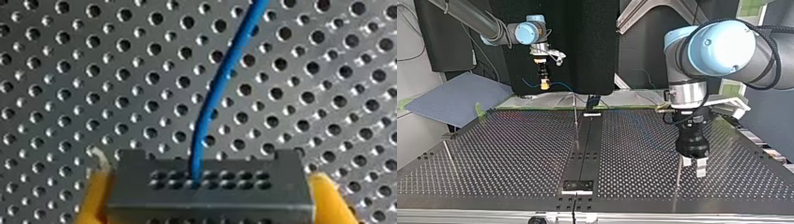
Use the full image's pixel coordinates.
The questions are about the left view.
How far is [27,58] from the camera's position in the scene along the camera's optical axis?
38.2 centimetres

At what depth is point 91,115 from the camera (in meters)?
0.394

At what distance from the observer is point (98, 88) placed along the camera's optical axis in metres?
0.385

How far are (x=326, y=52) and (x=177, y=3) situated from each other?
0.319ft

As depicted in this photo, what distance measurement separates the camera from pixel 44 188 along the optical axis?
0.424 meters

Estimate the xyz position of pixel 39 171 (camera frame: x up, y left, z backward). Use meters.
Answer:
(-0.043, 0.115, -0.420)

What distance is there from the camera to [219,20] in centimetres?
35.9

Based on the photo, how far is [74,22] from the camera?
14.48 inches

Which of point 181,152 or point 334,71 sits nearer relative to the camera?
point 334,71

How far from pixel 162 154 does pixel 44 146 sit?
0.084m

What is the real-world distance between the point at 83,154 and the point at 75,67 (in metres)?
0.064

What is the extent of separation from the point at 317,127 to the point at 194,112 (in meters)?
0.081

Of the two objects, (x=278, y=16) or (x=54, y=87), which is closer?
(x=278, y=16)

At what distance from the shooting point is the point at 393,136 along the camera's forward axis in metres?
0.374

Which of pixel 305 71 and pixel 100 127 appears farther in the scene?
pixel 100 127

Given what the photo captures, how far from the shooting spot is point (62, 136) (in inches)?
15.87

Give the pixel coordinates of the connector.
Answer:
(211, 194)

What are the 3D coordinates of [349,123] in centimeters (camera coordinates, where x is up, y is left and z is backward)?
(-0.7, -9.7, -37.0)
